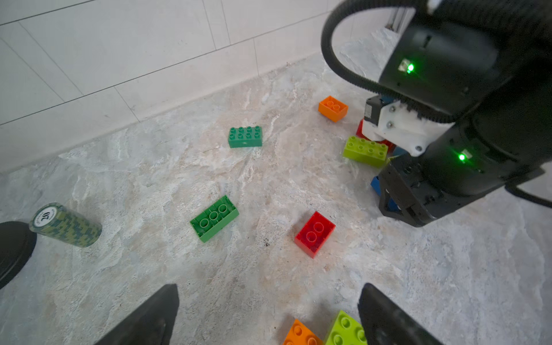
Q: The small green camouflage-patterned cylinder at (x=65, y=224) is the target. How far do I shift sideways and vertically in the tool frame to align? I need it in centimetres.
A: left 27.0 / down 7.6
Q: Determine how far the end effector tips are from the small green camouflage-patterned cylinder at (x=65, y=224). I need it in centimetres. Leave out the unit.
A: 31.4
